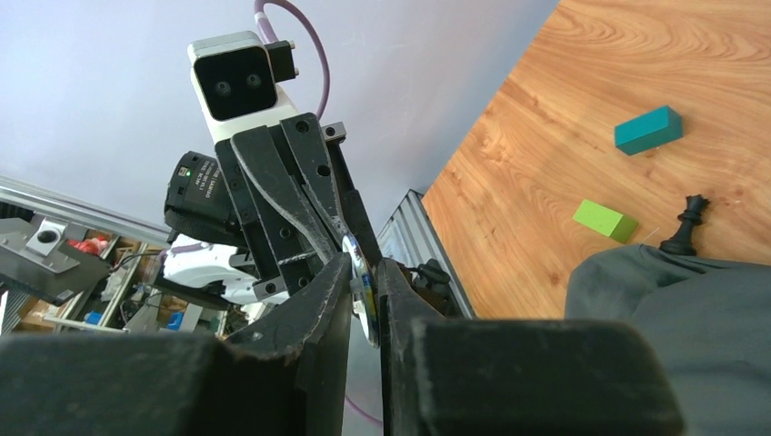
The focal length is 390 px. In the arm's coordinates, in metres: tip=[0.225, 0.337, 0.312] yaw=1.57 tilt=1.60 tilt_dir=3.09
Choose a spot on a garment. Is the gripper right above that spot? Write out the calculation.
Garment: pixel (695, 300)
Going straight down, the gripper lands at: (708, 392)
Error right in the image: about 0.024 m, ignoring height (the point only appears left of the landing spot because of the viewpoint)
Error up in the image: about 0.054 m
Image right, in the arm's axes = (cos(yaw), sin(yaw)) = (cos(1.57), sin(1.57)) = (0.001, 1.000)
Image up, in the arm's axes = (-sin(yaw), cos(yaw)) = (-1.000, 0.001)
Move = error right * image right + error up * image up = 0.024 * (0.001, 1.000) + 0.054 * (-1.000, 0.001) = (-0.054, 0.024) m
Target = tip + move = (0.225, 0.337) + (-0.054, 0.024) = (0.171, 0.361) m
Length of the move = sqrt((-0.054)^2 + 0.024^2) = 0.059 m
Lined up (within 0.02 m)? 0.059 >= 0.02, so no
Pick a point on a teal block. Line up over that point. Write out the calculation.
Teal block: pixel (654, 129)
Going straight down, the gripper lands at: (708, 392)
Error right in the image: about 0.067 m, ignoring height (the point only appears left of the landing spot because of the viewpoint)
Error up in the image: about 0.219 m
Image right, in the arm's axes = (cos(yaw), sin(yaw)) = (cos(1.57), sin(1.57)) = (0.001, 1.000)
Image up, in the arm's axes = (-sin(yaw), cos(yaw)) = (-1.000, 0.001)
Move = error right * image right + error up * image up = 0.067 * (0.001, 1.000) + 0.219 * (-1.000, 0.001) = (-0.219, 0.067) m
Target = tip + move = (0.225, 0.337) + (-0.219, 0.067) = (0.006, 0.404) m
Length of the move = sqrt((-0.219)^2 + 0.067^2) = 0.229 m
Already lined up (within 0.02 m)? 0.229 >= 0.02, so no
